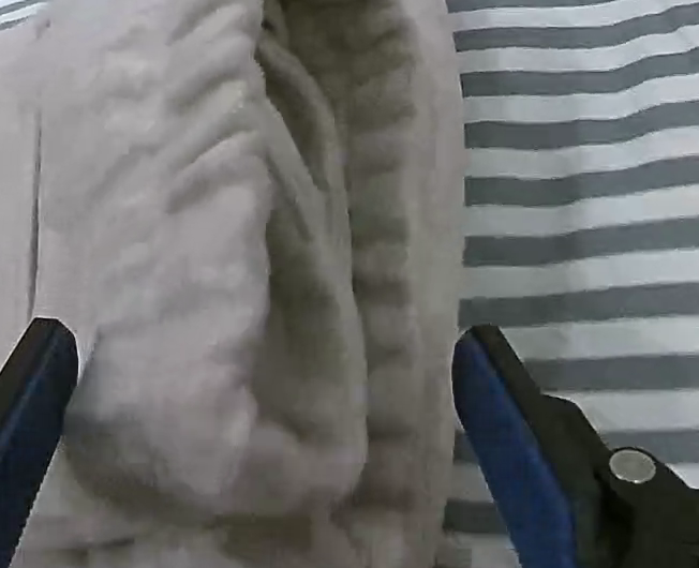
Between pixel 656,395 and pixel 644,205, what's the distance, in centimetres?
4.8 cm.
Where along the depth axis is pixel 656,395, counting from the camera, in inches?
5.5 in.
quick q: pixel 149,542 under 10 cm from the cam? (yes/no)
No.
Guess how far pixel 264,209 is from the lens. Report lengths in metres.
0.119 m.
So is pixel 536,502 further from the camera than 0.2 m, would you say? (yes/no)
No.
